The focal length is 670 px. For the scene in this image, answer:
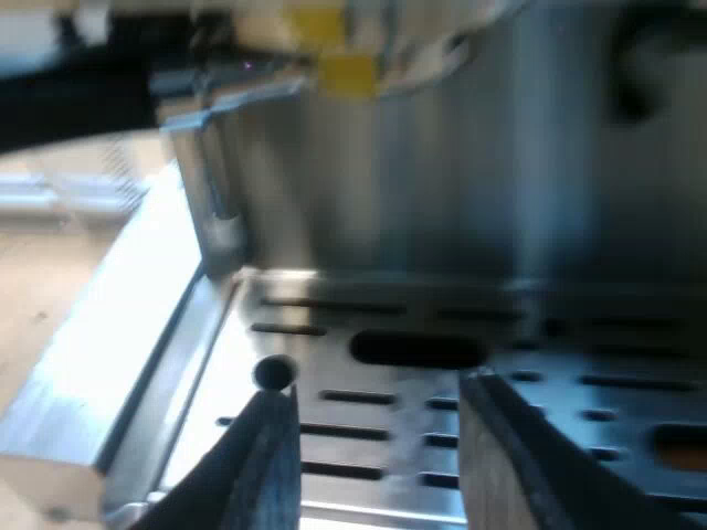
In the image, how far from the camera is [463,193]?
0.888 feet

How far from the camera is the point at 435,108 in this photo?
9.76 inches

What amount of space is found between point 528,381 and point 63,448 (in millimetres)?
179

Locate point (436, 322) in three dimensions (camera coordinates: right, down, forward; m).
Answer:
(0.031, 0.019, 0.284)

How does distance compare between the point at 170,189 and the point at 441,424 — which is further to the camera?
the point at 170,189

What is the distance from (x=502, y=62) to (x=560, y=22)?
2.2 centimetres

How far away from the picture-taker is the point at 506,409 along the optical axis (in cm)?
10.4

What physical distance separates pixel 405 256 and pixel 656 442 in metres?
0.123

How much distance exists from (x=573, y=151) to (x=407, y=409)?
0.114 meters

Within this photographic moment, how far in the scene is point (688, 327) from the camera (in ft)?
0.882

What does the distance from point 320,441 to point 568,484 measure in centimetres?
17.4

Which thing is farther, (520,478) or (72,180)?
(72,180)

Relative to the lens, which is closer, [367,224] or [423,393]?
[423,393]

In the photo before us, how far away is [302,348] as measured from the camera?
0.917ft

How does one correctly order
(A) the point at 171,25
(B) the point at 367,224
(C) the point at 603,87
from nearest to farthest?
(A) the point at 171,25
(C) the point at 603,87
(B) the point at 367,224

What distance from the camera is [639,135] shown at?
0.798 feet

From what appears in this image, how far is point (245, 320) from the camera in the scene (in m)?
0.294

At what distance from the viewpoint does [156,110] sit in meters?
0.179

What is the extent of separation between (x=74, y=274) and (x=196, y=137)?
7.74 inches

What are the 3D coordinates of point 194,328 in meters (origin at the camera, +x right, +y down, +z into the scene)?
(-0.074, 0.023, 0.298)

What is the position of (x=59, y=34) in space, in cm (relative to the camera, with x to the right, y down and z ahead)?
(-7.5, -6.0, 16.7)

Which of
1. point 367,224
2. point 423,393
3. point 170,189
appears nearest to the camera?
point 423,393

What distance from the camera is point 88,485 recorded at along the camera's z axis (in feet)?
0.882
